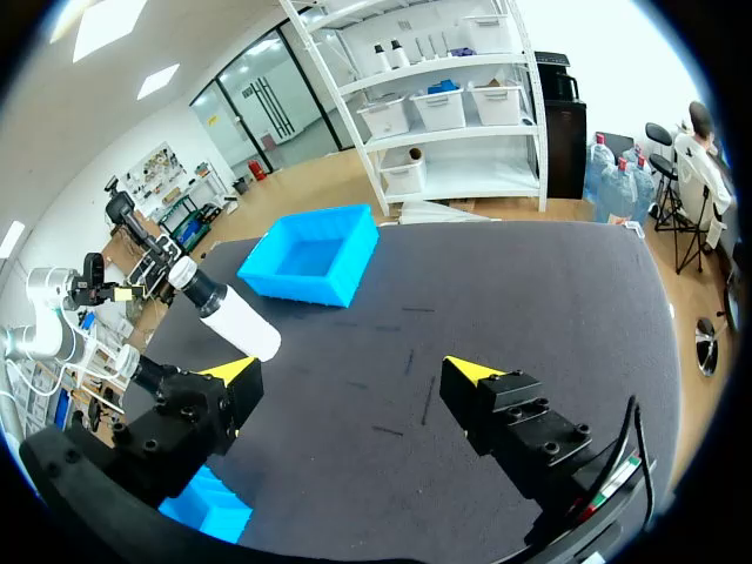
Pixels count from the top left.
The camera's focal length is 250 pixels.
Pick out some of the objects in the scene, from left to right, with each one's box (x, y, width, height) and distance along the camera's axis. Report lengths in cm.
- white bottle: [168, 256, 113, 106]; 27.9 cm
- blue plastic tray: [237, 204, 141, 103]; 47.8 cm
- white plastic bin: [357, 94, 53, 45]; 123.6 cm
- white metal shelf: [364, 116, 174, 37]; 103.4 cm
- white plastic bin: [381, 147, 46, 48]; 147.7 cm
- white metal shelf: [385, 159, 155, 44]; 141.8 cm
- white plastic bin: [410, 88, 55, 44]; 104.6 cm
- white plastic bin: [468, 82, 54, 44]; 88.7 cm

